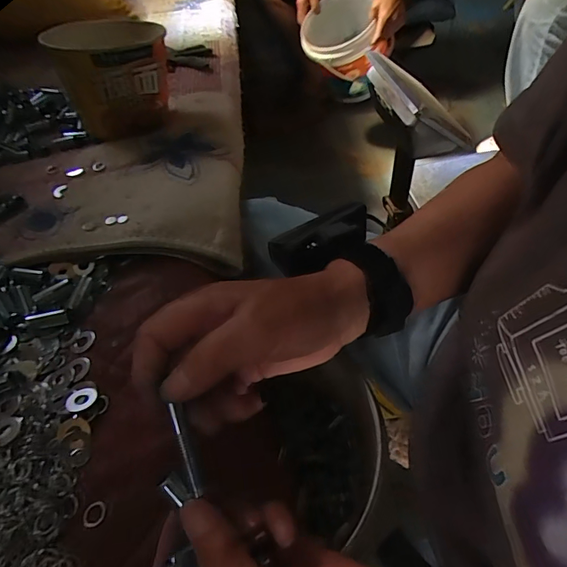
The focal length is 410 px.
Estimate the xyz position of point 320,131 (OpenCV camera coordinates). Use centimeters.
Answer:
(11.3, -46.8, 127.2)

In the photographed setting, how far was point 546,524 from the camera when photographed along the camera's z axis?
17.5cm

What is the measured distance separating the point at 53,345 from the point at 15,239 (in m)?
0.129

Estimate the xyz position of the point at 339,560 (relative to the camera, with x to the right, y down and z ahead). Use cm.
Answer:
(2.9, 14.4, 21.5)

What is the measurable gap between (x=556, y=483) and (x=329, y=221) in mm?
183

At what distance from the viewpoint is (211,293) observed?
0.761 feet

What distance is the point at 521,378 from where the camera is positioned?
20.0 centimetres

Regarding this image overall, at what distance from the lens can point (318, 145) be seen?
1241 mm

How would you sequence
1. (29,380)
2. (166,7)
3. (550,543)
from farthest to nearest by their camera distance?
(166,7)
(29,380)
(550,543)

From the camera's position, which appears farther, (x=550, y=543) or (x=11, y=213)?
(x=11, y=213)

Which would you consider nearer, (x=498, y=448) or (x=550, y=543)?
(x=550, y=543)

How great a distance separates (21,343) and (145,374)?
19.9 cm

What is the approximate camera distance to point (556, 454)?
178 millimetres

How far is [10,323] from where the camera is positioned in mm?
352

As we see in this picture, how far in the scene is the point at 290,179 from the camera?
3.896 feet

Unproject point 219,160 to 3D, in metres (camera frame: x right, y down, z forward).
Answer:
(-0.075, -0.144, 0.482)

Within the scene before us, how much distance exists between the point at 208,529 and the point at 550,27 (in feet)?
3.625

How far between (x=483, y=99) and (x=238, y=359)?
137.8cm

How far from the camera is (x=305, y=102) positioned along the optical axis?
4.453 ft

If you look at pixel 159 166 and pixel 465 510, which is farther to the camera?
pixel 159 166

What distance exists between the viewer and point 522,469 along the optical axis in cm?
19.2

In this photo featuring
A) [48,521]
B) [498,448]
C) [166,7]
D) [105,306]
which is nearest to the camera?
[498,448]

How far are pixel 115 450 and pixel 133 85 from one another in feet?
1.352
